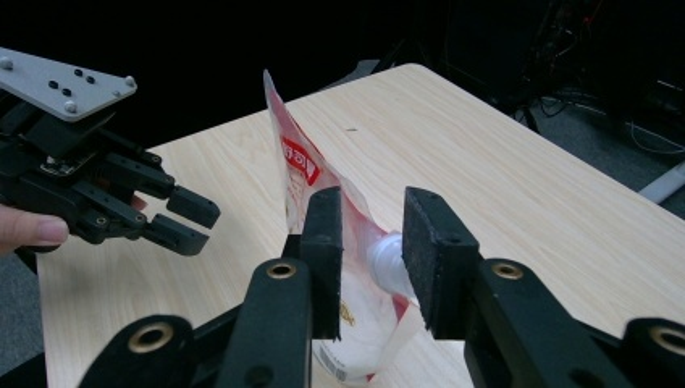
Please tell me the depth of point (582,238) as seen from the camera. 37 cm
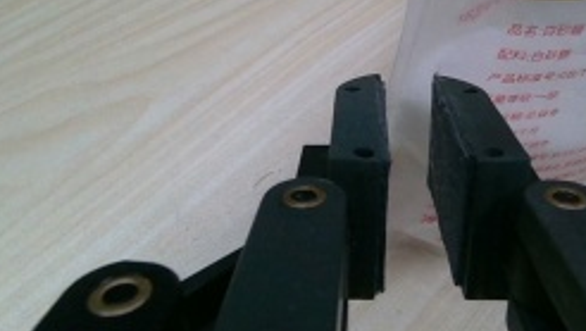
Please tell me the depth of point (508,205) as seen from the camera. 8 cm
